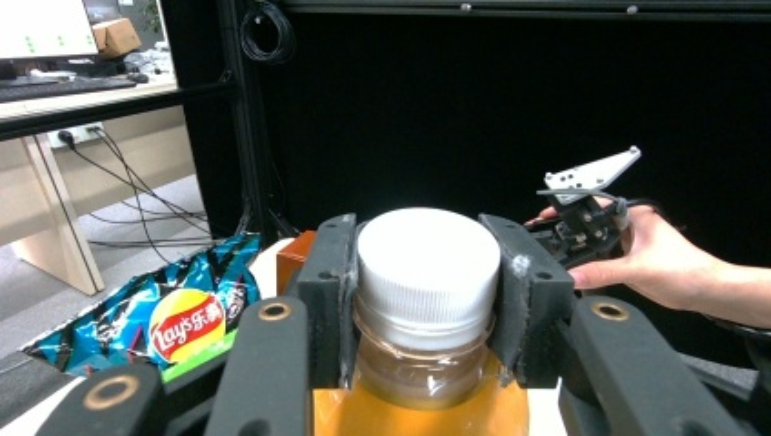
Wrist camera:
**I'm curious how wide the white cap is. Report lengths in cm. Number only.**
2.8

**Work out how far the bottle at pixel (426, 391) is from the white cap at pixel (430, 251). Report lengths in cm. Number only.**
3.0

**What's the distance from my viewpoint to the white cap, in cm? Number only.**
8.6

